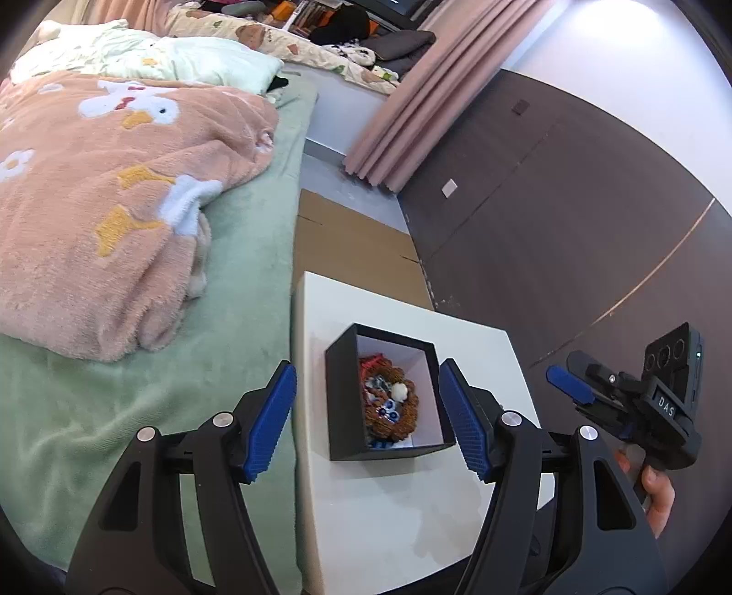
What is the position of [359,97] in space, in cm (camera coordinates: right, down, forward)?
(-4.2, -117.1, 138.4)

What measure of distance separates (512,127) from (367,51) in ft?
3.415

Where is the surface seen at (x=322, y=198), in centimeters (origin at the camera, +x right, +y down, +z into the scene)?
(-22.8, -49.2, 138.6)

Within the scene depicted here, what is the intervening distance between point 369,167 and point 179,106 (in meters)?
1.460

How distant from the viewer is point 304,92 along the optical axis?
965 mm

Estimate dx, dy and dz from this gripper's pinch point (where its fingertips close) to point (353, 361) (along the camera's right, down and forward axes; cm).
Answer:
(-1.0, 2.3, 10.5)

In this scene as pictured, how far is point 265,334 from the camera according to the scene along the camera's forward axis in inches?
10.68

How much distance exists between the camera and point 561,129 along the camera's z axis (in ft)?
2.749

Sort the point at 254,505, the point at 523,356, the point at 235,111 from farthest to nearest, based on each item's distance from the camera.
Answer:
the point at 523,356
the point at 235,111
the point at 254,505

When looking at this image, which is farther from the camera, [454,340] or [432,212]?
[432,212]

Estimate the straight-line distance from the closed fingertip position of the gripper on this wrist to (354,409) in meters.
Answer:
0.103

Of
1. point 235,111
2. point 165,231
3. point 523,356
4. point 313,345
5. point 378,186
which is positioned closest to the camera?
point 165,231

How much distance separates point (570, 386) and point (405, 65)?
6.258 feet

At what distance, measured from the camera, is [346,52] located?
1255 millimetres

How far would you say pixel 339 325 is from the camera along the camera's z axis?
0.328 meters

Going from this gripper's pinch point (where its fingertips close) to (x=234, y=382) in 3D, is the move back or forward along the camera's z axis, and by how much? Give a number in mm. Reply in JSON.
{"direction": "forward", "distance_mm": 90}

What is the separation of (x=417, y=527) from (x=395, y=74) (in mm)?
1913

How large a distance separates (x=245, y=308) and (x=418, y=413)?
0.714 ft

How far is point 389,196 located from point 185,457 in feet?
6.460

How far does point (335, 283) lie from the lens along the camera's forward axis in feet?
1.207

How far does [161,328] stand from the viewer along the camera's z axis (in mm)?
190

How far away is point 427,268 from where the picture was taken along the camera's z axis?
1436mm

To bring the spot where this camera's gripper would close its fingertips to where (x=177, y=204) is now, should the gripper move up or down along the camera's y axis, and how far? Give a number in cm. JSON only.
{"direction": "up", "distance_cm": 11.9}

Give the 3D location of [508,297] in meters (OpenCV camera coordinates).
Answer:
(0.535, 0.015, 0.966)

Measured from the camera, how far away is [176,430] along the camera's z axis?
0.164m

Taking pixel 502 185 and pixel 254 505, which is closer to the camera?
pixel 254 505

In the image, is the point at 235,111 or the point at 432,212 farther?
the point at 432,212
